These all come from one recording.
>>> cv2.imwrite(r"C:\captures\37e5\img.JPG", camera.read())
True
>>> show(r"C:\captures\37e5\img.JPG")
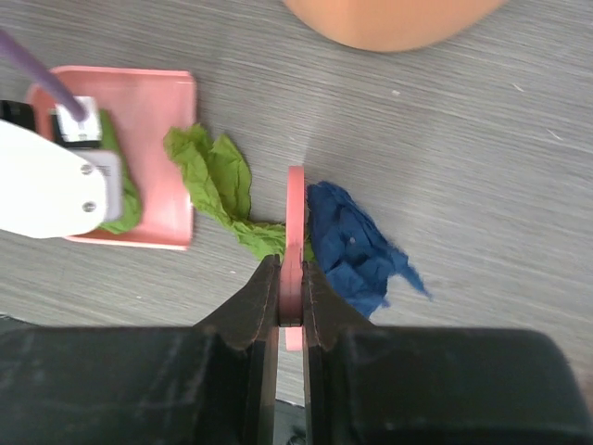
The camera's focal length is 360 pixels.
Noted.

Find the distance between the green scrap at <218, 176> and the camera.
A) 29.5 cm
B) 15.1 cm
A) 29.5 cm
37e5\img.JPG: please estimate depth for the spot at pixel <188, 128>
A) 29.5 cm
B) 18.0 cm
A) 29.5 cm
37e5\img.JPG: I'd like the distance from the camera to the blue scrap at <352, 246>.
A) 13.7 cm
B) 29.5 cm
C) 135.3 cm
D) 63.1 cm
B) 29.5 cm
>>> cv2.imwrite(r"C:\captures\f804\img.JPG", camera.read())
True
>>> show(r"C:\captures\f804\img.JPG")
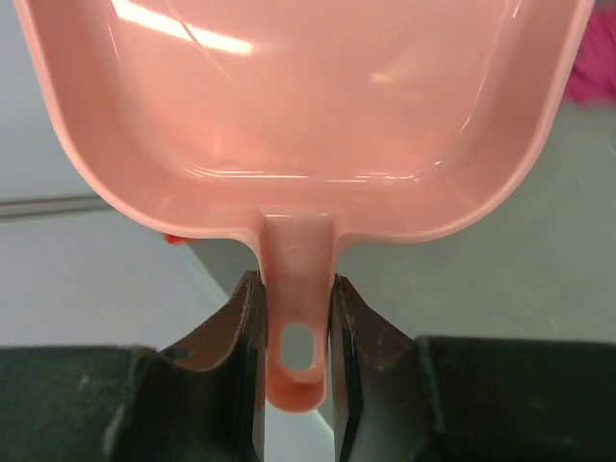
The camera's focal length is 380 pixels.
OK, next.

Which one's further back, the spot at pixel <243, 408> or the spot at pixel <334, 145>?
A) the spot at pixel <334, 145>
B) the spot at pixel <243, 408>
A) the spot at pixel <334, 145>
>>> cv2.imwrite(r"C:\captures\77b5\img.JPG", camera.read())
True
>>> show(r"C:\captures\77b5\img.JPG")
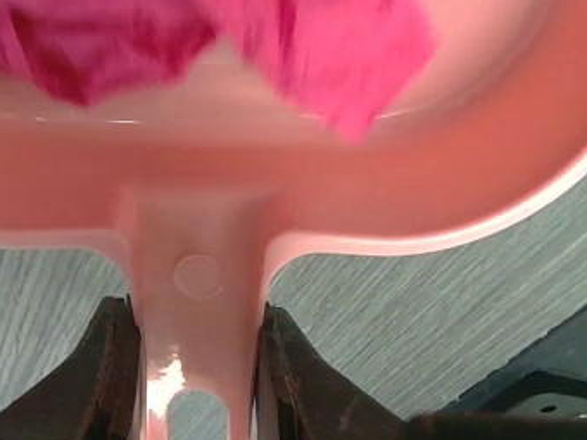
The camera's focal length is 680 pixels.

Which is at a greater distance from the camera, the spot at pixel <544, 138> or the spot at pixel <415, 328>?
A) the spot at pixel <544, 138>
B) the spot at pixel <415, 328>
B) the spot at pixel <415, 328>
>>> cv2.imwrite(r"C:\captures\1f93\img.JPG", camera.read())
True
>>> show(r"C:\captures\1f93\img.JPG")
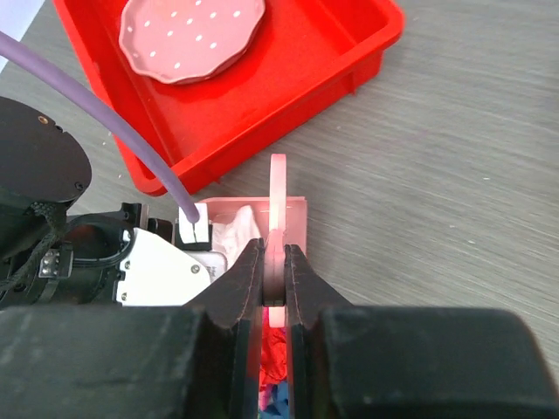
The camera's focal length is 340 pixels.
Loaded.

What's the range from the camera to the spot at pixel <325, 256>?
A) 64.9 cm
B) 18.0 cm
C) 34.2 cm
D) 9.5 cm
C) 34.2 cm
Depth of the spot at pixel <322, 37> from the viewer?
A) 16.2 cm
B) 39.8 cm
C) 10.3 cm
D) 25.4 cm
B) 39.8 cm
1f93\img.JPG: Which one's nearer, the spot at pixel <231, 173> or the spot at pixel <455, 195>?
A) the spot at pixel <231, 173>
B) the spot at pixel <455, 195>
B) the spot at pixel <455, 195>
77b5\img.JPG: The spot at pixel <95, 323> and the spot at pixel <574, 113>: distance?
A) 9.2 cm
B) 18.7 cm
A) 9.2 cm
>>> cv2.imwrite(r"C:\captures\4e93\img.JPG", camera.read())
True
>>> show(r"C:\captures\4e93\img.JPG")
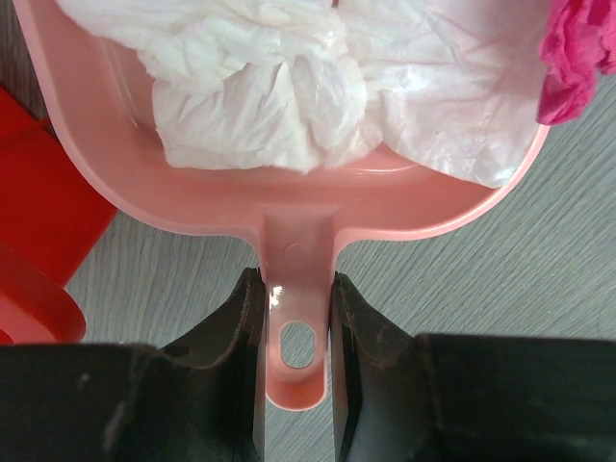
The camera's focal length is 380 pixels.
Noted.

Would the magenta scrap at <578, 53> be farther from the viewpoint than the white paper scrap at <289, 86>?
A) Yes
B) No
B) No
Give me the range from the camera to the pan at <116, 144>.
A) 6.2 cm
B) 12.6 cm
B) 12.6 cm
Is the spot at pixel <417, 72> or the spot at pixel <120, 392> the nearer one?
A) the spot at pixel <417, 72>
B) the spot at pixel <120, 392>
B) the spot at pixel <120, 392>
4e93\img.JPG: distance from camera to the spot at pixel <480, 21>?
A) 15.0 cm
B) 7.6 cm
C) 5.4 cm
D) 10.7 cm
D) 10.7 cm
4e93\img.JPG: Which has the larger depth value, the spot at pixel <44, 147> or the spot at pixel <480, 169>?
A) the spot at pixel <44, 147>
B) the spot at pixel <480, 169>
A) the spot at pixel <44, 147>
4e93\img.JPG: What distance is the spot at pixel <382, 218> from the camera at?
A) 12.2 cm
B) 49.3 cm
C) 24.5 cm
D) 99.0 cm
A) 12.2 cm
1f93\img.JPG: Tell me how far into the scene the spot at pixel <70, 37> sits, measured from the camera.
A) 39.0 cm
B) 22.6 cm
A) 39.0 cm
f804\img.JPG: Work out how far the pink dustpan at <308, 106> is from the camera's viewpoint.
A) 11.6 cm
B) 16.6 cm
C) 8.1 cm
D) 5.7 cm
A) 11.6 cm
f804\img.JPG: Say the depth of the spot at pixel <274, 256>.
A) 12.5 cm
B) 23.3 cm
A) 12.5 cm
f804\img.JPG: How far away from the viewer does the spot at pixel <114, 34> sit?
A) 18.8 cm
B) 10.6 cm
B) 10.6 cm
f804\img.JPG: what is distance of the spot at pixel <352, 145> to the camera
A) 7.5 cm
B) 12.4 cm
B) 12.4 cm
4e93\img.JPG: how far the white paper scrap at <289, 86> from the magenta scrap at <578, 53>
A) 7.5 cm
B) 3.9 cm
A) 7.5 cm
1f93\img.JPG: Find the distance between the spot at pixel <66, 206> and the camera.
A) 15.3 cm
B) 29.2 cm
A) 15.3 cm
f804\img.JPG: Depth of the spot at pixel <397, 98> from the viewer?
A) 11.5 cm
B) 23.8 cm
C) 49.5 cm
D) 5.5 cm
A) 11.5 cm
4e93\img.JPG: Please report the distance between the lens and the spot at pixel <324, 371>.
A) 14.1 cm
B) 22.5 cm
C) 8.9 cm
A) 14.1 cm
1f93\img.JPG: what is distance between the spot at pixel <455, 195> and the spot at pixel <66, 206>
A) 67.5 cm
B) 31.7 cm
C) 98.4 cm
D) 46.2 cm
B) 31.7 cm
